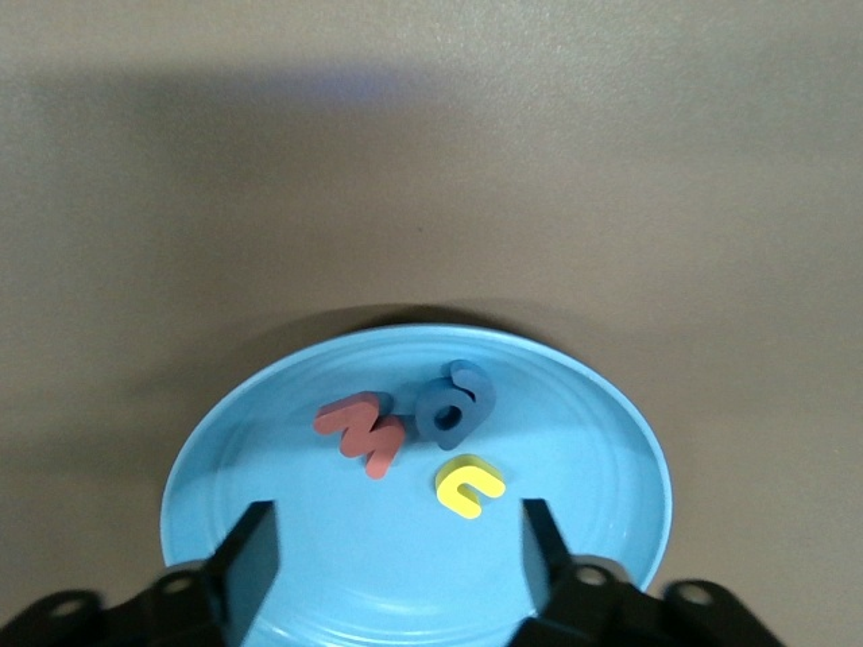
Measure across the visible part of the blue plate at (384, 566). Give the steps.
True size ≈ 18.6 cm
Edges: (167, 485), (669, 485)
Apparent size = 669 - 167 = 502 px
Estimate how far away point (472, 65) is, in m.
0.16
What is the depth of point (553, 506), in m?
0.23
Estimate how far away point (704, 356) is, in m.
0.20
